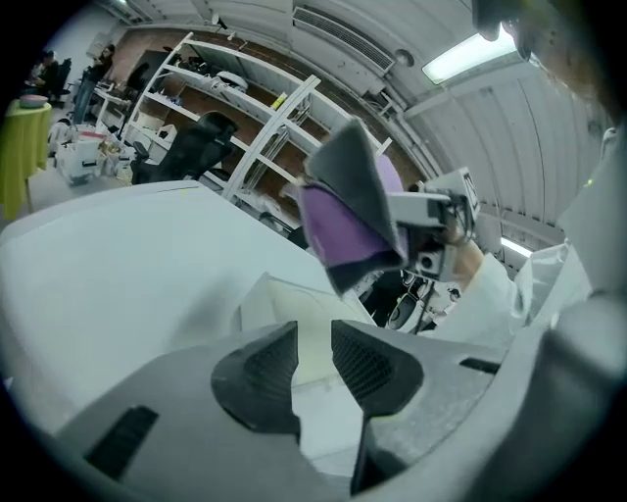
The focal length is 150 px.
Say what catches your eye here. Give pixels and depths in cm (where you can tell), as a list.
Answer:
- box [260, 299]
- dark chair [191, 142]: 66.5 cm

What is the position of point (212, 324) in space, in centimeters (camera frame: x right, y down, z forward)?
(-13.8, 9.7, 16.9)

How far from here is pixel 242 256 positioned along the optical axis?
1.094ft

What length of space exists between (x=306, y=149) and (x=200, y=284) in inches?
80.84

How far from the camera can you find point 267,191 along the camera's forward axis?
2.006 meters

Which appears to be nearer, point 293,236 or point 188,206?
point 188,206

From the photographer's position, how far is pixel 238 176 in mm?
1310

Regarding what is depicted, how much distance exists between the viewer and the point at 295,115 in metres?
1.577

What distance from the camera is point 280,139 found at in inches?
66.38

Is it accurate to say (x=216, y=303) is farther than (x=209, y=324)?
Yes

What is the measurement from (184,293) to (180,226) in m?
0.170

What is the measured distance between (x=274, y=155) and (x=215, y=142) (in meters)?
1.155

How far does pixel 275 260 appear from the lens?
1.412ft

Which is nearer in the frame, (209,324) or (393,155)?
(209,324)

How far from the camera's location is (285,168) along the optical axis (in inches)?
74.89

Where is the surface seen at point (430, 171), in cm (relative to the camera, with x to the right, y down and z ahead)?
(185.5, -130.5, 184.7)

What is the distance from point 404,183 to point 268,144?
2.221m

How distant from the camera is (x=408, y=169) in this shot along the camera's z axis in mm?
2102
